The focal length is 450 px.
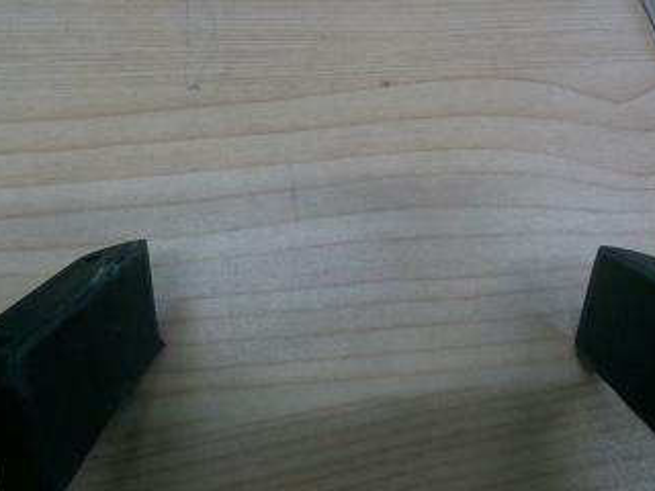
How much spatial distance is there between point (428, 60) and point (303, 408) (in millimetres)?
105

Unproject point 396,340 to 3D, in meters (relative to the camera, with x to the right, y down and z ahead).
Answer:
(0.015, 0.021, 0.099)

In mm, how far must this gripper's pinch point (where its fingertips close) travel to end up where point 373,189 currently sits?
22

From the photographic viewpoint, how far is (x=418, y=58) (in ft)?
0.441

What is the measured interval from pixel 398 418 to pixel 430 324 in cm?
2.2

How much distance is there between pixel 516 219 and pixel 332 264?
1.88 inches

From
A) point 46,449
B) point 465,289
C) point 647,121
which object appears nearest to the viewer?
point 46,449

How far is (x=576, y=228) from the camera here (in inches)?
4.36

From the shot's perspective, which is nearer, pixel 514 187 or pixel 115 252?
pixel 115 252

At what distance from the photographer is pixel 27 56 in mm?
134

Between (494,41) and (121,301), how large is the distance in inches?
5.08

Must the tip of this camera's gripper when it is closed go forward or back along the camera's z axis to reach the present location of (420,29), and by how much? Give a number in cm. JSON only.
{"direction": "forward", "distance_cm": 2.6}

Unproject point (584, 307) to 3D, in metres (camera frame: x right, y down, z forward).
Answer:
(0.050, 0.012, 0.087)

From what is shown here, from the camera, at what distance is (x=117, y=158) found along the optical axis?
0.118 metres

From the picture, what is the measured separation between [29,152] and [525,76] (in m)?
0.142

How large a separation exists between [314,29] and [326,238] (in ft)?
0.239

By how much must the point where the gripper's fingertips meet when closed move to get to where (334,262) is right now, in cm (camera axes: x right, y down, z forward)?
(-0.7, -0.3, -0.7)

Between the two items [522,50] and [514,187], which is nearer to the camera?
[514,187]

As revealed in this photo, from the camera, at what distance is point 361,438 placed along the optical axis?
0.295 feet

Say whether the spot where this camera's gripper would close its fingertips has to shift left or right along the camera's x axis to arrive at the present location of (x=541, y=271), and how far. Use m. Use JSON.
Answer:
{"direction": "right", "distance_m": 0.042}

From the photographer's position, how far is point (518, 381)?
95mm

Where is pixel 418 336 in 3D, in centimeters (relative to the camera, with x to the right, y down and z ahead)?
(2.0, 2.0, 9.9)

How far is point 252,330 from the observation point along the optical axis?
99mm

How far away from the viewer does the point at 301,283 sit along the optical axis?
0.342 ft

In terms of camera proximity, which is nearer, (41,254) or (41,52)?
(41,254)

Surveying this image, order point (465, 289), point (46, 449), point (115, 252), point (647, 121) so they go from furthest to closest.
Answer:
point (647, 121) > point (465, 289) > point (115, 252) > point (46, 449)

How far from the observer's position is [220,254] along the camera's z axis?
0.107 meters
